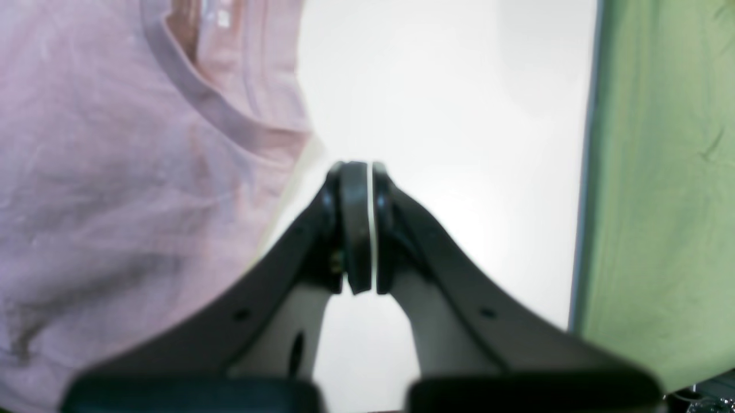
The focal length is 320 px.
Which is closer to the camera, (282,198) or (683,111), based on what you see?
(282,198)

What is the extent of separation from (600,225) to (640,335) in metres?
0.11

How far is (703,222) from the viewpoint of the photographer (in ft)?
0.94

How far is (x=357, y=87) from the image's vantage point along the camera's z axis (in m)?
0.20

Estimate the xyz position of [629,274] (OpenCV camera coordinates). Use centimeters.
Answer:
(21.8, 5.7, 26.1)

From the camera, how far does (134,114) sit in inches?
6.55

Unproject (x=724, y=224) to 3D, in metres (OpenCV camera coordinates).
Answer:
(0.340, 0.017, 0.295)

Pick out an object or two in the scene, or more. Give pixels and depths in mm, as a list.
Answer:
- small pale label (224, 18): 178 mm

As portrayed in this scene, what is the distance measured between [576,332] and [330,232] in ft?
0.82

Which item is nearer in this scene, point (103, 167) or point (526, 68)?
point (103, 167)

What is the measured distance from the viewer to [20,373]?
15.5cm

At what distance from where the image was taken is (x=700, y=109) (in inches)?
11.11

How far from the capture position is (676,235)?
0.28 m

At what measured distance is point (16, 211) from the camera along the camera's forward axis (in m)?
0.15

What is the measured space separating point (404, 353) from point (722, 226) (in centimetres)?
33.6

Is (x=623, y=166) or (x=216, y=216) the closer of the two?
(x=216, y=216)

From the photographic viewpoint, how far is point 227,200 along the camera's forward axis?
0.18m

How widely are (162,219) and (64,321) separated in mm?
68
